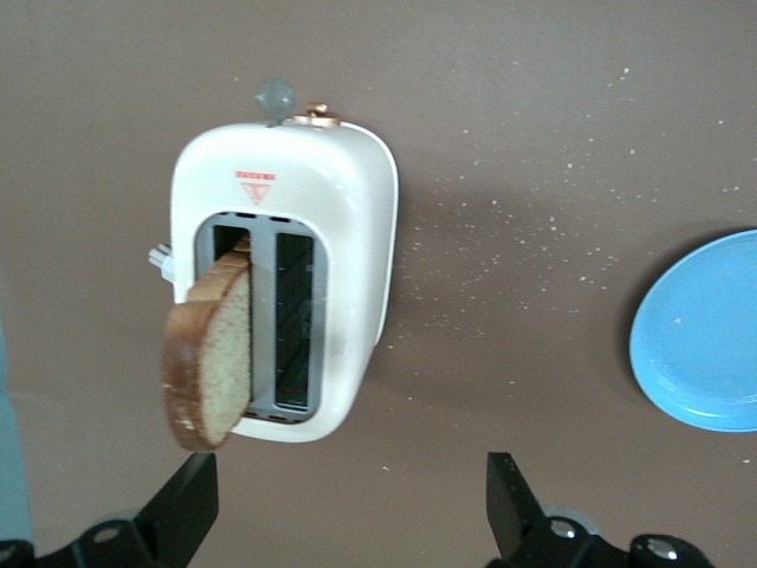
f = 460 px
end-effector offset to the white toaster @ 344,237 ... left by 0.5 inches, then up by 3.3 inches, then forward by 4.7 inches
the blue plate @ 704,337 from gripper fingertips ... 16.0 inches
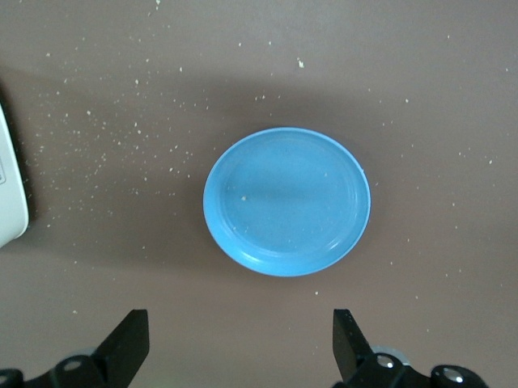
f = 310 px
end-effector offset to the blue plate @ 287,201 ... right by 1.7 inches, then up by 1.5 inches, then forward by 9.1 inches
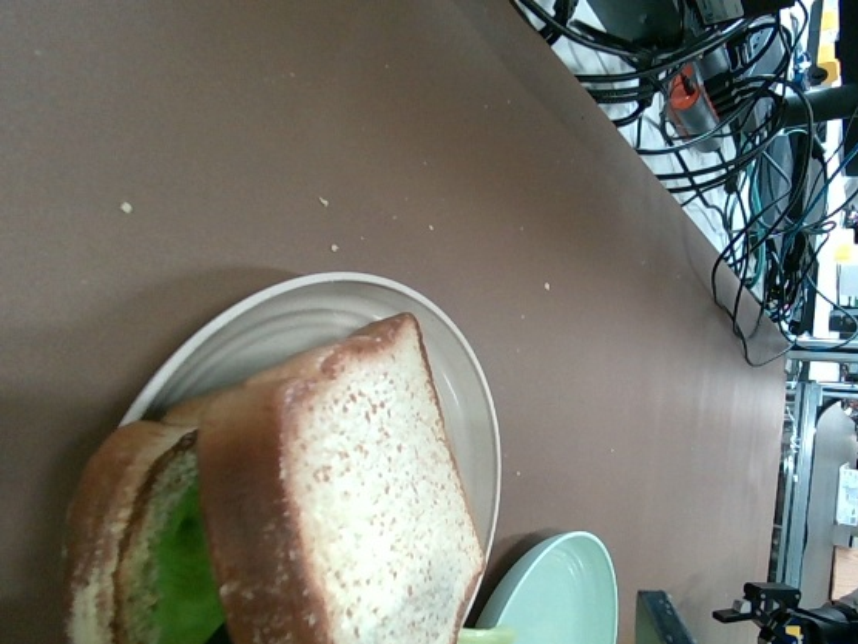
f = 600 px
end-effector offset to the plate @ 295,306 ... left by 2.5 inches, then up by 3.3 inches, then forward by 2.4 inches
